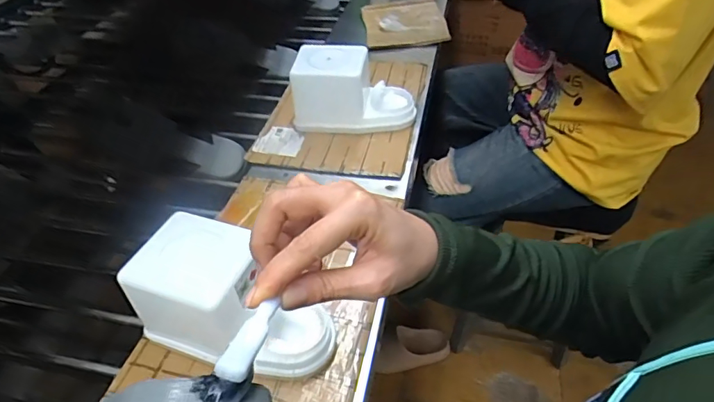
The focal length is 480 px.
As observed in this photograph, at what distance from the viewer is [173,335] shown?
19.10 inches

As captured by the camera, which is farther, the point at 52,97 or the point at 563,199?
the point at 52,97

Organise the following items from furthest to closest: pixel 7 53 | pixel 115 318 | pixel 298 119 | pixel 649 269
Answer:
pixel 7 53
pixel 298 119
pixel 115 318
pixel 649 269

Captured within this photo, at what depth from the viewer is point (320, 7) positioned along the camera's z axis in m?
1.27

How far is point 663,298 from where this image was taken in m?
0.30

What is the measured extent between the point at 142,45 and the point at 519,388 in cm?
127.1

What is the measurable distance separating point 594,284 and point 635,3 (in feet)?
1.34

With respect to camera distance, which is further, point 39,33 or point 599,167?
point 39,33

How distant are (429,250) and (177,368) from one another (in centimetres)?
32.4

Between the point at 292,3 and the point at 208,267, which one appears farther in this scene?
the point at 292,3

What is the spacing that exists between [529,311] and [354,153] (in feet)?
1.39

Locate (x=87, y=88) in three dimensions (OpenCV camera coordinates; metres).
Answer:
(-0.566, -0.236, 1.019)

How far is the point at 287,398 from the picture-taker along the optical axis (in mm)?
457

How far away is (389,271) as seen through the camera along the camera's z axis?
27.9cm

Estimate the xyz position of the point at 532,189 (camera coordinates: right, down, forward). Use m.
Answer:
(0.307, -0.020, 0.849)

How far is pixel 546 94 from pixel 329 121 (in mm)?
385

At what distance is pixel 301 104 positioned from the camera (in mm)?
752

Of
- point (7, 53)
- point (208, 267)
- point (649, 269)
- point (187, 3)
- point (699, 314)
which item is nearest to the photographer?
point (699, 314)

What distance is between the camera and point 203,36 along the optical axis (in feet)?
3.46

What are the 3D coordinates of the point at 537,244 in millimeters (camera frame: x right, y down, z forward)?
(148, 36, 397)

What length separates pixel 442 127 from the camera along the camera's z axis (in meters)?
1.14

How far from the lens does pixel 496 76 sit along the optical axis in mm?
1056

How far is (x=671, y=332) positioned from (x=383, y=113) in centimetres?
56.6
